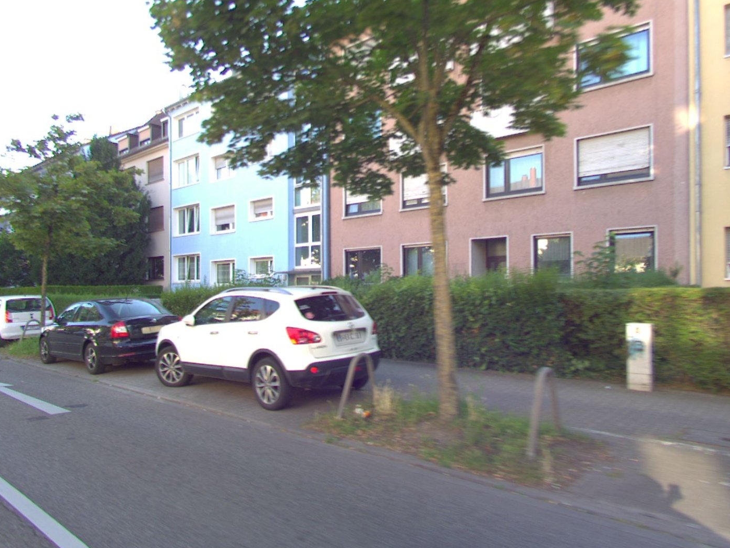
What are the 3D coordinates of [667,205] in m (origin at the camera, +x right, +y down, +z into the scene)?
(8.13, -1.77, 14.24)

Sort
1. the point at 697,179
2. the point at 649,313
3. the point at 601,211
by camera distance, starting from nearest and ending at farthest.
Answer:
the point at 649,313
the point at 697,179
the point at 601,211

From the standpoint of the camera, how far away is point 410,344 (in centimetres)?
1064

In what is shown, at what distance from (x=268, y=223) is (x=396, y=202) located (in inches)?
295

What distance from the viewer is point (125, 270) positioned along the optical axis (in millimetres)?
29720

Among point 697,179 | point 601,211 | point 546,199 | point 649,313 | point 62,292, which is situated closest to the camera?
point 649,313

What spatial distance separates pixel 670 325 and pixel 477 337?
3.04 m

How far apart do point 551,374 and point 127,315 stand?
775cm

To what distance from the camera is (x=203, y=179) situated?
28.5 meters

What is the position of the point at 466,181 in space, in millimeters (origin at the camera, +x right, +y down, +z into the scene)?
(3509, -3104, 18236)

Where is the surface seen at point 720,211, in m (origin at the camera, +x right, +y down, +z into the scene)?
(8.97, -1.53, 13.38)

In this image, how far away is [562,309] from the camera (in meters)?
8.43

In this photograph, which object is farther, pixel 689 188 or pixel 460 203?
pixel 460 203

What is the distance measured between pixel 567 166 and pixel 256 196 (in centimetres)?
1488

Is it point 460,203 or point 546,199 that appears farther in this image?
point 460,203

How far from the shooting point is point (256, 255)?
25.3 m

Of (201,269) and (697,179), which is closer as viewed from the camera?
(697,179)

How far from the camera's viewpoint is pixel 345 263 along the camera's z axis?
2191 centimetres

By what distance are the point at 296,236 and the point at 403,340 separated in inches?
581

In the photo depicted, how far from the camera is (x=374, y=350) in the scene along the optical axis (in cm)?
732

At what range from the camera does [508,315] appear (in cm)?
895

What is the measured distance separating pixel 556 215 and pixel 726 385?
30.8 feet

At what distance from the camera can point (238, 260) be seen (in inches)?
1037
